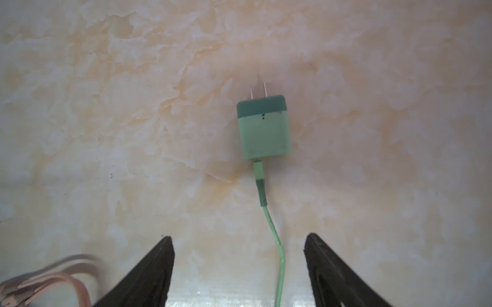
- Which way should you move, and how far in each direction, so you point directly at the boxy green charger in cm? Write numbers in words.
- right two centimetres / up five centimetres
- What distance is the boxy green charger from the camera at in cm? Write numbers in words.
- fourteen centimetres
